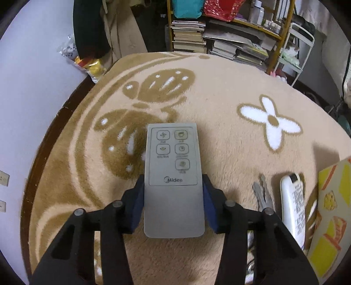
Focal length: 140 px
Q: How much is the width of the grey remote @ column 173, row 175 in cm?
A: 5.0 cm
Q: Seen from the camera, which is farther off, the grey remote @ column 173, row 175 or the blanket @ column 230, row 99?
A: the blanket
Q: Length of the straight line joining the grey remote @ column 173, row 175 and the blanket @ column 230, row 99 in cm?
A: 13.4 cm
